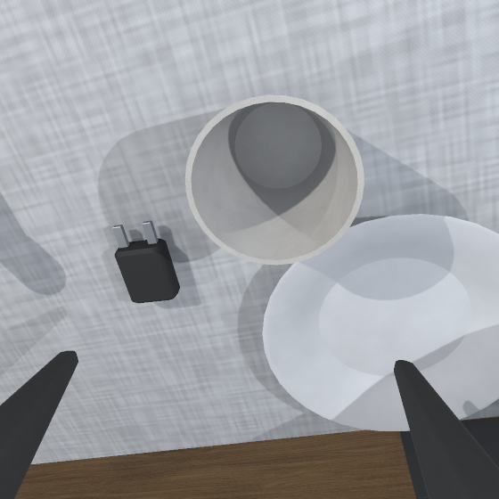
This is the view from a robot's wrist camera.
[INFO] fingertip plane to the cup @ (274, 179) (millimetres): 180
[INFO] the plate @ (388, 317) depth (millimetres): 328
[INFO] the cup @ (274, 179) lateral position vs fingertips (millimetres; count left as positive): -12
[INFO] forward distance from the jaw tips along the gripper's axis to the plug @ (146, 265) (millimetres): 167
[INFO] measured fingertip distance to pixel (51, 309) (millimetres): 287
